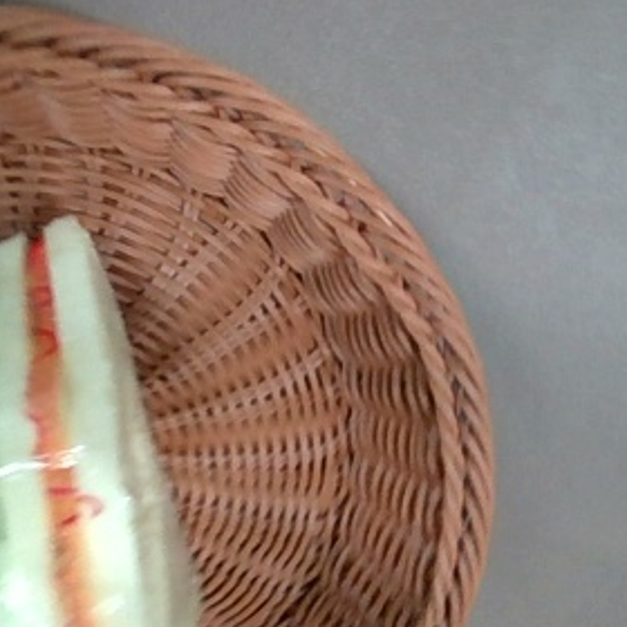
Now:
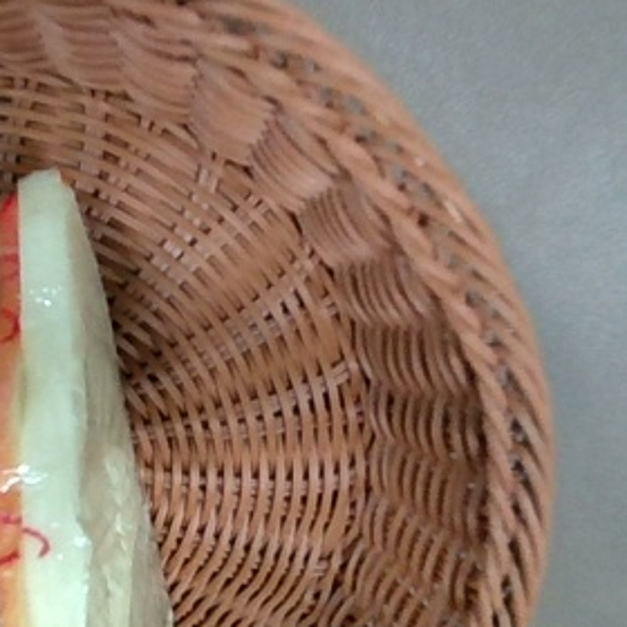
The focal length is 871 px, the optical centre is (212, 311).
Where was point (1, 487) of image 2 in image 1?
[59, 464]
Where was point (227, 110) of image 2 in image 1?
[200, 156]
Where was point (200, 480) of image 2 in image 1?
[210, 459]
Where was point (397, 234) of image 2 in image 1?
[342, 240]
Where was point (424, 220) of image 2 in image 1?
[362, 227]
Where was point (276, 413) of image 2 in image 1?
[267, 396]
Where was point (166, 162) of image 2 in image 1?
[156, 200]
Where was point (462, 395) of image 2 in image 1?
[411, 362]
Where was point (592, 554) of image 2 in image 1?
[547, 490]
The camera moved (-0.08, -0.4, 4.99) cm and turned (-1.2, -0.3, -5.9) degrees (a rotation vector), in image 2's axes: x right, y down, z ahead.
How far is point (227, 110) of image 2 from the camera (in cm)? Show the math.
In image 1: (200, 156)
Lens distortion: small
With the camera's turn undone = (200, 156) rotated by (1.2, 0.3, 5.9) degrees = (222, 137)
Disparity in y = 137 - 110 = 27 px
Pixels from centre = 137 - 311 = -174 px
Depth = (focal length * move down - pixels from centre * move ahead) / disparity = (871 * (-0.4) - (-174) * 4.99) / 27 = (-348.4 - (-868.26)) / 27 = 519.86 / 27 = 19.3 cm
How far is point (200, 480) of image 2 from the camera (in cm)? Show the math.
In image 1: (210, 459)
Lens distortion: small
With the camera's turn undone = (210, 459) rotated by (1.2, 0.3, 5.9) degrees = (200, 440)
Disparity in y = 440 - 480 = -40 px
Pixels from centre = 440 - 311 = 129 px
Depth = (focal length * move down - pixels from centre * move ahead) / disparity = (871 * (-0.4) - 129 * 4.99) / (-40) = (-348.4 - 643.71) / (-40) = -992.11 / (-40) = 24.8 cm
